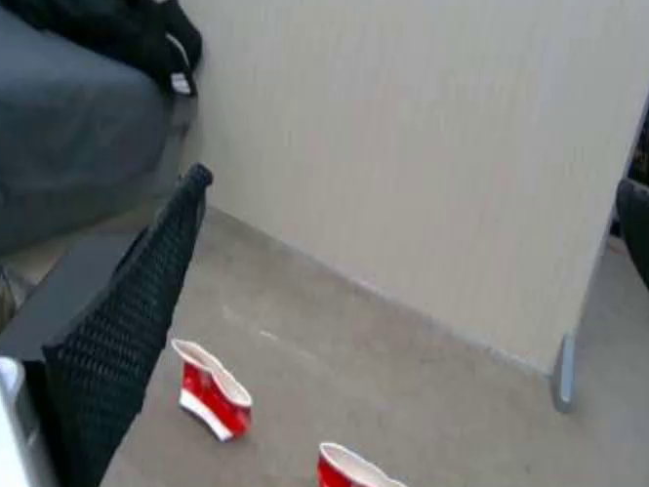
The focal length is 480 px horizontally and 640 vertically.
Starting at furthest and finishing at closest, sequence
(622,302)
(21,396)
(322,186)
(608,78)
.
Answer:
1. (622,302)
2. (322,186)
3. (608,78)
4. (21,396)

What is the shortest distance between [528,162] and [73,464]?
128.7 centimetres

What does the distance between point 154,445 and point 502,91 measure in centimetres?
99.0

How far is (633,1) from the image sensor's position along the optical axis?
1.069 m

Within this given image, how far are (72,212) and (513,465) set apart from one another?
100.5cm

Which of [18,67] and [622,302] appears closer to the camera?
[18,67]

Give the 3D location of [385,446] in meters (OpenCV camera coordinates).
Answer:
(0.112, 0.275, 0.874)

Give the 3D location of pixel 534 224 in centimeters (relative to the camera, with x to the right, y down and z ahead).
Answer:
(56.6, -3.5, 123.4)

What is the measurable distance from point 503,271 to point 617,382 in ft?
1.691

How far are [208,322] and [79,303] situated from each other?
37.94 inches

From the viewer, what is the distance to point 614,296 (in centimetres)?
223.2

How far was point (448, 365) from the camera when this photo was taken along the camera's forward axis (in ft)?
3.887

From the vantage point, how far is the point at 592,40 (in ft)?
3.648

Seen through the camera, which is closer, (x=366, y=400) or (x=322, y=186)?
(x=366, y=400)

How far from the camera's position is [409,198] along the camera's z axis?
131.5cm

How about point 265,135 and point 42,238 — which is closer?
point 42,238

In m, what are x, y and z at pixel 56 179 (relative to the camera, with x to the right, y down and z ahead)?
(-0.515, -0.095, 0.979)

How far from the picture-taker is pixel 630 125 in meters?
1.124

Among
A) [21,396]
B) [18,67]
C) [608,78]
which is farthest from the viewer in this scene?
[608,78]

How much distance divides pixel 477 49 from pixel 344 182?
45.3 cm

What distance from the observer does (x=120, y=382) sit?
3.19 inches

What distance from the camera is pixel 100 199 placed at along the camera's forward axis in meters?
1.161

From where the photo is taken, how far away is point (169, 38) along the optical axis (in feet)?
4.237
